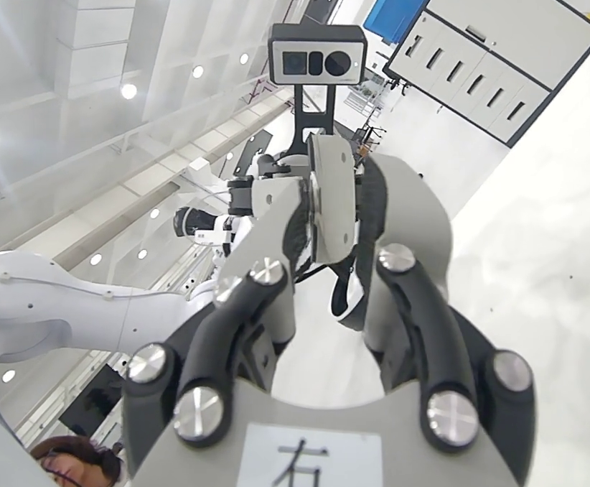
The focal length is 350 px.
**Question:** Which one is less deep in the scene, the surface at (145, 24) or the surface at (374, 111)?
1: the surface at (145, 24)
2: the surface at (374, 111)
**Answer:** 1

**Question:** Determine the additional camera distance of the surface at (495, 215) over the surface at (413, 200).
1: 2 feet
2: 9 feet
3: 4 feet
4: 1 foot
**Answer:** 4

**Question:** Which is nearer to the camera, would you say: the surface at (459, 77) or the surface at (13, 181)?
1: the surface at (13, 181)
2: the surface at (459, 77)
**Answer:** 2

**Question:** Please determine how far apart the surface at (459, 77) and the surface at (413, 200) are.
1: 3 feet
2: 6 feet
**Answer:** 2

**Question:** Find the distance between the surface at (548, 238) and the camera. Measure in feet. Roughly is fine.
**Answer:** 1 foot

